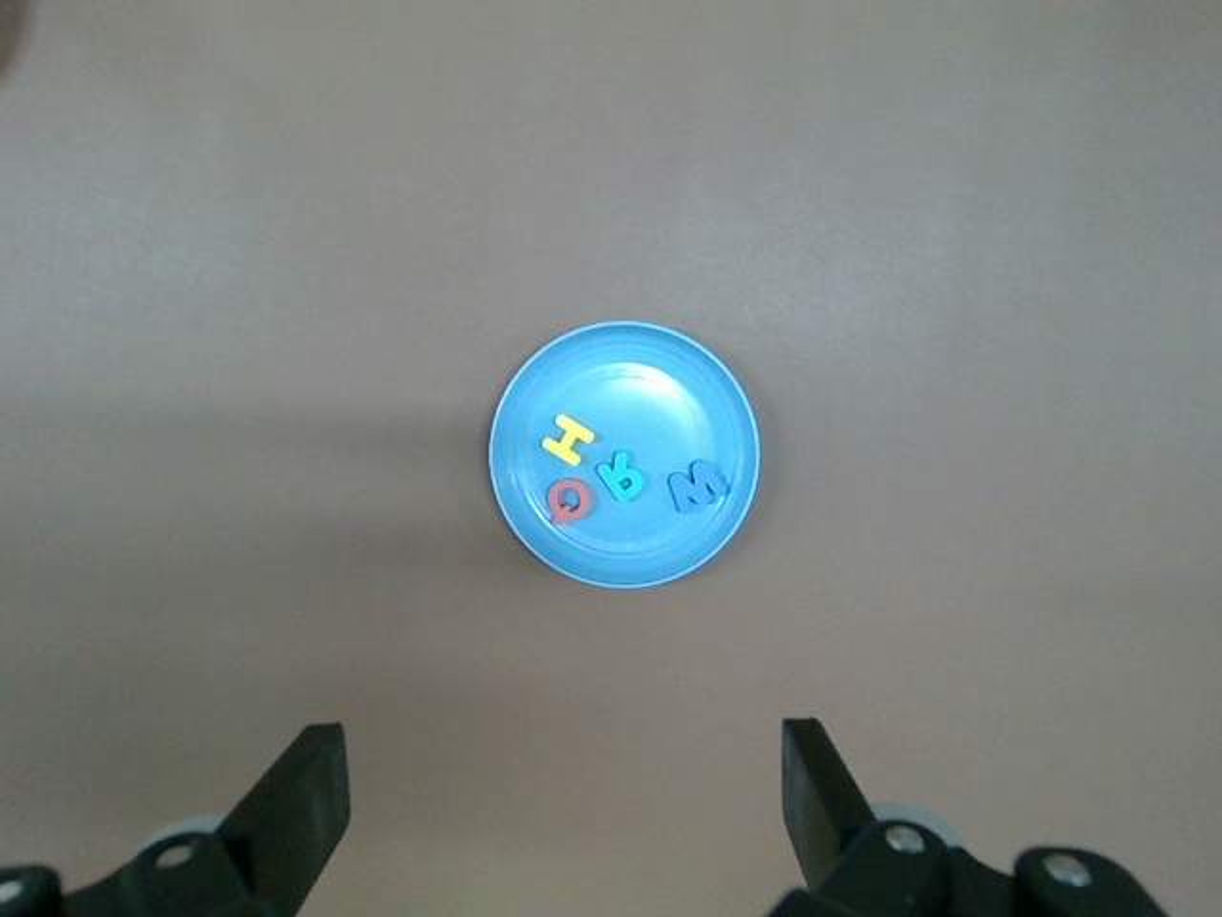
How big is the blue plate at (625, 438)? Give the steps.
Physical size ≈ 19.8 cm
Edge pixels: (505, 514), (744, 395)
Size in pixels = √((744 − 505)² + (514 − 395)²) = 267 px
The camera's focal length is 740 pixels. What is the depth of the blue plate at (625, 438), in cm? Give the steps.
Distance from the camera = focal length × physical size / size in pixels = 740 × 19.8 / 267 = 54.9 cm
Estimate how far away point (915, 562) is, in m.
0.570
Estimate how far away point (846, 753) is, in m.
0.596
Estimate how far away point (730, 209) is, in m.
0.536
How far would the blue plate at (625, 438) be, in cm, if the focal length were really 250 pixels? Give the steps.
Distance from the camera = focal length × physical size / size in pixels = 250 × 19.8 / 267 = 18.5 cm
